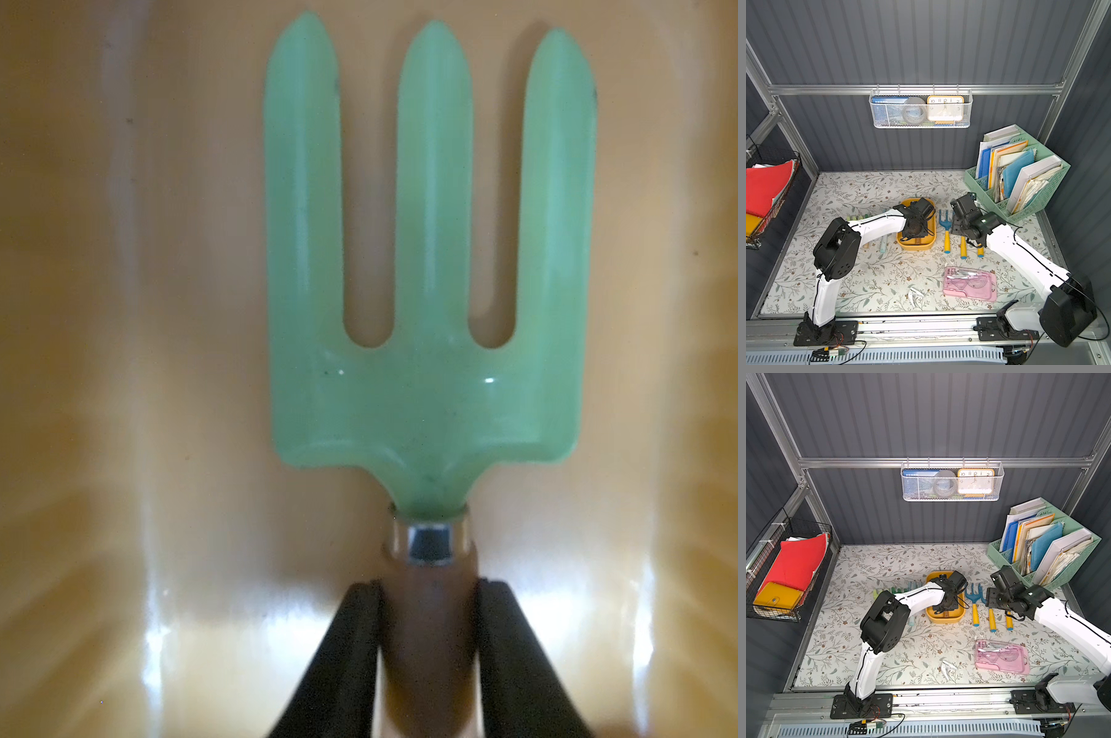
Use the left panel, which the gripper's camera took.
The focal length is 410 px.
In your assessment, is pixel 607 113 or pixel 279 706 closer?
pixel 607 113

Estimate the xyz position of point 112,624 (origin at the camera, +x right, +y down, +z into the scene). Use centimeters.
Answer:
(-5.9, 5.5, 10.5)

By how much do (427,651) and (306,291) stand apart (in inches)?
2.86

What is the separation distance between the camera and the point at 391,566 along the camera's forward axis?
85 millimetres

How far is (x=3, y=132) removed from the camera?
0.082 metres

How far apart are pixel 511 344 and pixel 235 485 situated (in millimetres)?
72

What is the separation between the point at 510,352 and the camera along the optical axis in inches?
3.38

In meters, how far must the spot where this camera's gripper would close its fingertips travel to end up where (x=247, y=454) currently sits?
0.052

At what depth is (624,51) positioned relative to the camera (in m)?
0.088

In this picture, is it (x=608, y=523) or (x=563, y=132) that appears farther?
(x=608, y=523)

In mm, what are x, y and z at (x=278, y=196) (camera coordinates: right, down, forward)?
(-18, -33, 88)

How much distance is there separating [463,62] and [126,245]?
8.1 centimetres

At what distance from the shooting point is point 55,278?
9.1 centimetres

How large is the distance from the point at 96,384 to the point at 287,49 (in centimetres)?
7.7

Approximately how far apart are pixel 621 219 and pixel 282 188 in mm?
78

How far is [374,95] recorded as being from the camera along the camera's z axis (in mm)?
91

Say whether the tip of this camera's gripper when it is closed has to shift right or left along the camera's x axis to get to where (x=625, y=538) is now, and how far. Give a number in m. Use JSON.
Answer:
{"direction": "right", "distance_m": 0.055}

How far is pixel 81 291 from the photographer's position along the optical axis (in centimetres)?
9.6

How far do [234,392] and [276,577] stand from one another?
0.045 m

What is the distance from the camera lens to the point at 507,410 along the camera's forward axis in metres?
0.086

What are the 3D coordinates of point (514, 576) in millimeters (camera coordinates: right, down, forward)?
(38, 50, 103)

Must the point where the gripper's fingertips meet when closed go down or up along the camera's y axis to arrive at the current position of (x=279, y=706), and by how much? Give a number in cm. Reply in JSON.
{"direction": "down", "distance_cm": 3.1}

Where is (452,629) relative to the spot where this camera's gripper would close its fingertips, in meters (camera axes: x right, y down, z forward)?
(0.004, -0.001, -0.013)

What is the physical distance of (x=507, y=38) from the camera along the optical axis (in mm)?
89
